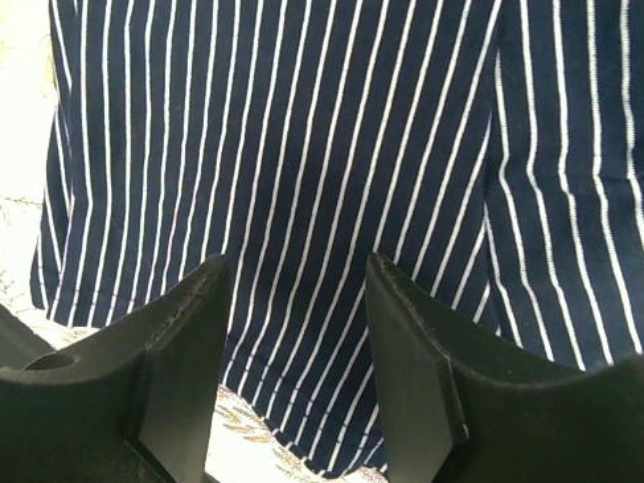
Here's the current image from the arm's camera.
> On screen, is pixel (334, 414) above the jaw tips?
No.
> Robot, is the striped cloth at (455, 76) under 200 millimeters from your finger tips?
Yes.
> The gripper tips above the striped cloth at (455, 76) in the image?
No.
